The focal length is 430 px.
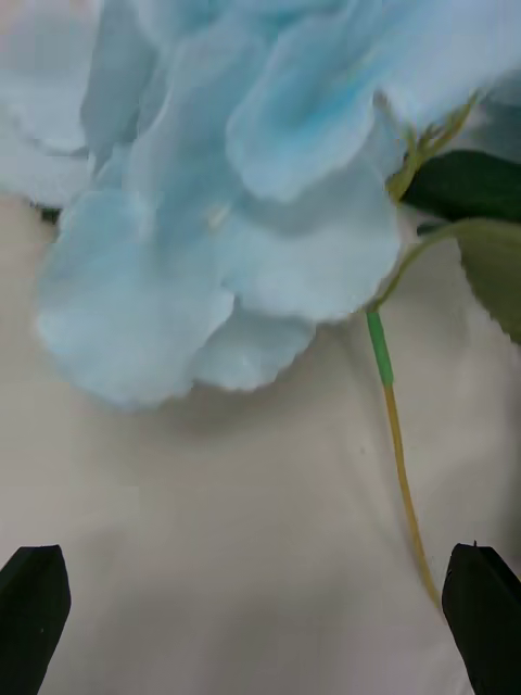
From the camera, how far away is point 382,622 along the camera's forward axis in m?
0.18

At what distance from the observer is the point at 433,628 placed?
19.5 cm

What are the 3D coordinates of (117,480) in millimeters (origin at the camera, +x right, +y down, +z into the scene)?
(-47, 44, 141)

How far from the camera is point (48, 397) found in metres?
0.13

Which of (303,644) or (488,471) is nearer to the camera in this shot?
(303,644)

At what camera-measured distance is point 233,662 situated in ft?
0.52

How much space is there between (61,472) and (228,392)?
0.06m

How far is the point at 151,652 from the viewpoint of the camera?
0.15m

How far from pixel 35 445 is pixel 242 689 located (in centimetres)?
12.3

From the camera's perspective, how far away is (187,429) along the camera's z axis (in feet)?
0.49

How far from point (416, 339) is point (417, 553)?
0.315 feet

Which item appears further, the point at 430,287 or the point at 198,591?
the point at 430,287

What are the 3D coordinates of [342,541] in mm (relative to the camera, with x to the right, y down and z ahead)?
(35, 80, 174)

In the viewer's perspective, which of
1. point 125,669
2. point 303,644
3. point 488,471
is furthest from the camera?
point 488,471

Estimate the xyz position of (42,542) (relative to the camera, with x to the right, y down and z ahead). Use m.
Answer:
(-0.068, 0.062, 0.134)

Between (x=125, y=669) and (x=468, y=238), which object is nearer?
(x=125, y=669)

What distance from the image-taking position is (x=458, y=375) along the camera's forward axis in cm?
19.2

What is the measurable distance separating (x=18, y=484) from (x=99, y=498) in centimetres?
2.5

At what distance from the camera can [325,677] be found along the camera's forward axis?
17.5cm

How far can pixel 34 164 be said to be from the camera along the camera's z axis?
0.406ft

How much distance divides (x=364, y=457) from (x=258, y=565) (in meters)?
0.06

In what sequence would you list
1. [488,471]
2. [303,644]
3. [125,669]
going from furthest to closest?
1. [488,471]
2. [303,644]
3. [125,669]

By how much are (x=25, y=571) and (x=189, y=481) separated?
0.07 m
